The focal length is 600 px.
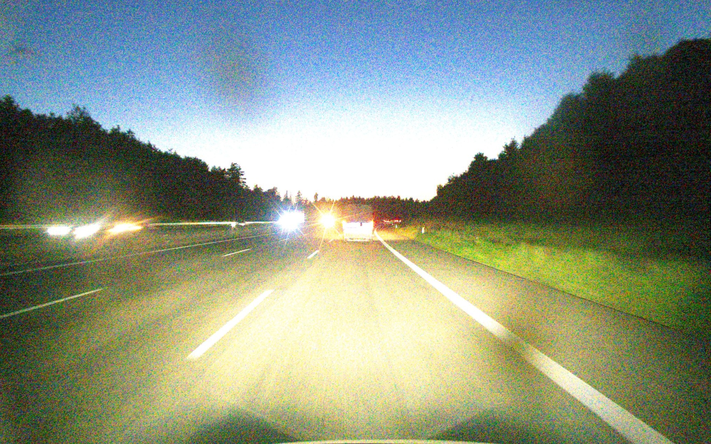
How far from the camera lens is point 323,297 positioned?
12.0 meters

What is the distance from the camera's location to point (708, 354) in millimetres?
7211

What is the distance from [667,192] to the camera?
21.7m

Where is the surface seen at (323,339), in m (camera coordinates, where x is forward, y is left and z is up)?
(7.75, 0.49, -1.50)

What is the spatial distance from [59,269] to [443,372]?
14.8 meters

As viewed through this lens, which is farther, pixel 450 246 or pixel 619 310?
pixel 450 246

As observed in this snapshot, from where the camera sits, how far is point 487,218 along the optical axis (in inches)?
1572

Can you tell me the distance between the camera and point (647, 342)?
794cm

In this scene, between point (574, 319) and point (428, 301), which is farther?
point (428, 301)

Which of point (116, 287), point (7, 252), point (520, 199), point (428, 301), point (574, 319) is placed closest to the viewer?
point (574, 319)

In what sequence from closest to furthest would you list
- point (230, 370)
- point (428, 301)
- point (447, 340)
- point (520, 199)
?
point (230, 370), point (447, 340), point (428, 301), point (520, 199)

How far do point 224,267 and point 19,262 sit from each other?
243 inches

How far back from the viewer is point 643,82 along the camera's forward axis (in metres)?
54.4

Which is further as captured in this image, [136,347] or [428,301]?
[428,301]

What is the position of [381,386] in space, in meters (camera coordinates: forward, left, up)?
(5.58, -0.19, -1.49)

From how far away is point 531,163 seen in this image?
5480cm

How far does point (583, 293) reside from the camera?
519 inches

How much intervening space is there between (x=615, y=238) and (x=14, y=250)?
62.8 feet

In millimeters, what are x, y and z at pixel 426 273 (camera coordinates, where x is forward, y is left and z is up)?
(18080, -1968, -1585)

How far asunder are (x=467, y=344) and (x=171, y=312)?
197 inches

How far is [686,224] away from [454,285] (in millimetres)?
7244

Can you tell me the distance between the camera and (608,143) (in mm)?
34370

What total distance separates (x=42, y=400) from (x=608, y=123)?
42238mm
